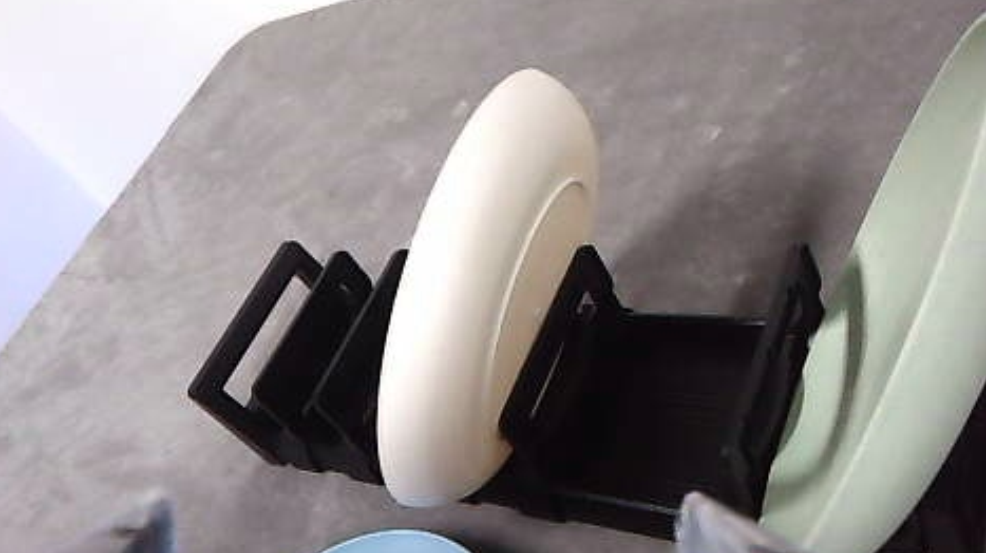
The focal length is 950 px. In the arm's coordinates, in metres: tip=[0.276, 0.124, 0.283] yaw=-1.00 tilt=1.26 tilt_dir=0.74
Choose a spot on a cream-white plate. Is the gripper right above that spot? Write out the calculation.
Cream-white plate: pixel (488, 279)
Spot straight below the gripper: below the image
Error right in the image ≈ -0.029 m
Error up in the image ≈ 0.190 m
Image right, in the arm's axes = (cos(yaw), sin(yaw)) = (cos(-1.00), sin(-1.00)) = (0.540, -0.841)
Image up, in the arm's axes = (-sin(yaw), cos(yaw)) = (0.841, 0.540)
Move = error right × image right + error up × image up = -0.029 × (0.540, -0.841) + 0.190 × (0.841, 0.540) = (0.144, 0.127) m
Goal = tip + move = (0.276, 0.124) + (0.144, 0.127) = (0.420, 0.251) m
Distance to move = √(0.144² + 0.127²) = 0.192 m
Lined up (within 0.02 m)? 0.192 ≥ 0.02, so no
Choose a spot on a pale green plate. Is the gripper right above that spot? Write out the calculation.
Pale green plate: pixel (921, 321)
Spot straight below the gripper: below the image
Error right in the image ≈ 0.087 m
Error up in the image ≈ 0.094 m
Image right, in the arm's axes = (cos(yaw), sin(yaw)) = (cos(-1.00), sin(-1.00)) = (0.540, -0.841)
Image up, in the arm's axes = (-sin(yaw), cos(yaw)) = (0.841, 0.540)
Move = error right × image right + error up × image up = 0.087 × (0.540, -0.841) + 0.094 × (0.841, 0.540) = (0.126, -0.022) m
Goal = tip + move = (0.276, 0.124) + (0.126, -0.022) = (0.402, 0.102) m
Distance to move = √(0.126² + (-0.022)²) = 0.128 m
Lined up (within 0.02 m)? 0.128 ≥ 0.02, so no
